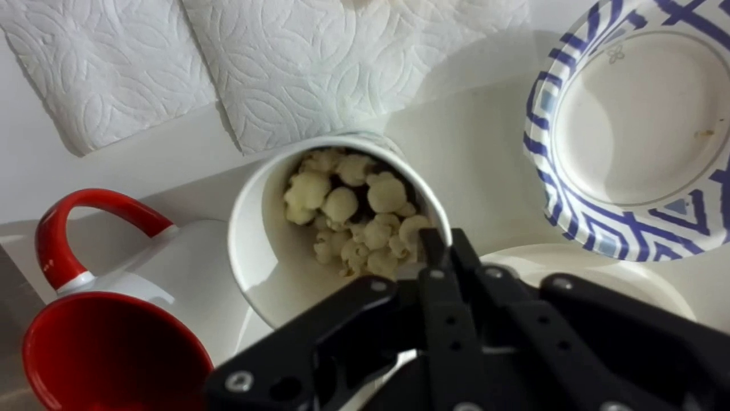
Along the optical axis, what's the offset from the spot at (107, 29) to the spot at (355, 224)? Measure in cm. -4.1
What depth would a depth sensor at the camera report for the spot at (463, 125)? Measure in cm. 24.8
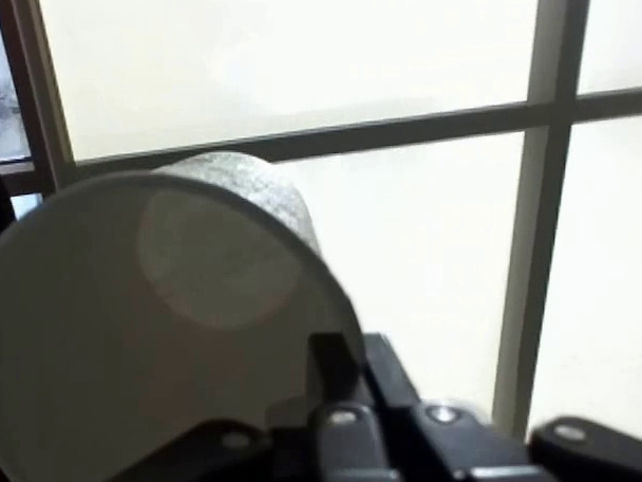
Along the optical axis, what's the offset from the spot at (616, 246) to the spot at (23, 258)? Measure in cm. -159.6
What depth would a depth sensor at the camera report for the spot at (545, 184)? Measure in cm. 162.8
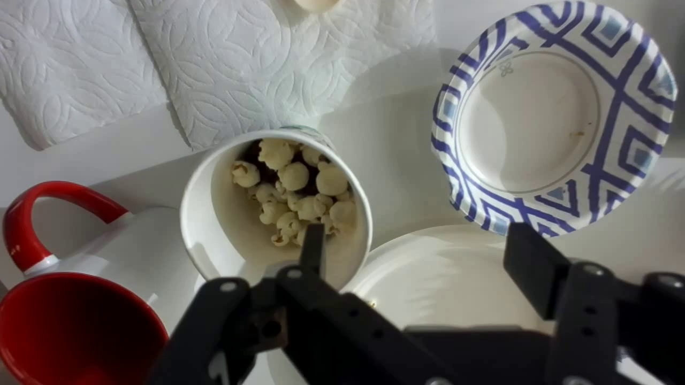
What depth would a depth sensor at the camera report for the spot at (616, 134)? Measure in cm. 26.2
